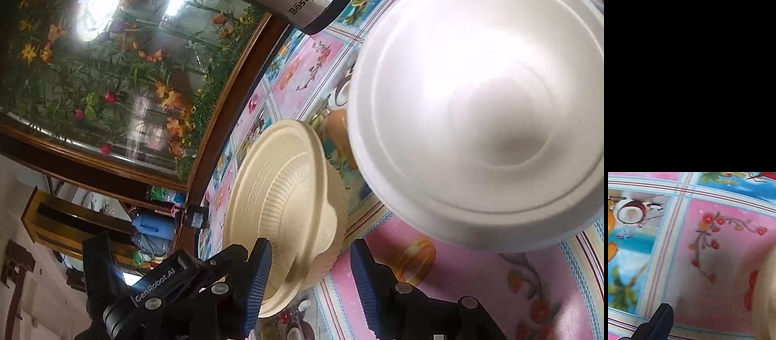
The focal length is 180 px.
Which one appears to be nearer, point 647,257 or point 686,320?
point 686,320

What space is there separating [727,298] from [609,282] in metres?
0.109

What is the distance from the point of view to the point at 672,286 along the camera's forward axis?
0.152 meters

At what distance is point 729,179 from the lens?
20.2 centimetres

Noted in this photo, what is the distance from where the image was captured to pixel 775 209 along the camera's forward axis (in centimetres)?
18.7

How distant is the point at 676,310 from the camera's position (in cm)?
14.5

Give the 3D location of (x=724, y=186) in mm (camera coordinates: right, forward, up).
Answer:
(36, 197, 83)

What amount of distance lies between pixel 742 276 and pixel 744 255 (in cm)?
2.1

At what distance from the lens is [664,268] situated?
158 millimetres

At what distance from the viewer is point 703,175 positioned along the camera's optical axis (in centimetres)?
20.4

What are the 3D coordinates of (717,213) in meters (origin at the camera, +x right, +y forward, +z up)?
(0.025, 0.181, 0.044)

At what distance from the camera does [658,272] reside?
157 millimetres

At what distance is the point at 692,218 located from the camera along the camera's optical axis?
179 mm

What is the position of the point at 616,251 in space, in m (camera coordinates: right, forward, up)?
(-0.074, 0.164, 0.004)

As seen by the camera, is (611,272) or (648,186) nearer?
(611,272)

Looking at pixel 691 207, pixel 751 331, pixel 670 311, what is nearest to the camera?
pixel 670 311

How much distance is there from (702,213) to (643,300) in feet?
0.337

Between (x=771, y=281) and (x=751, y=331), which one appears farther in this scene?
(x=751, y=331)

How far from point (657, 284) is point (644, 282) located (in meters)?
0.012

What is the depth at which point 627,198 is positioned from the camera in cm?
18.9

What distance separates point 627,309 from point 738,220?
138mm

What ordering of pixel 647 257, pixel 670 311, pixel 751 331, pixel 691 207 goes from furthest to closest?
pixel 691 207, pixel 647 257, pixel 751 331, pixel 670 311

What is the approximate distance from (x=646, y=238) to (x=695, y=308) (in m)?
0.081
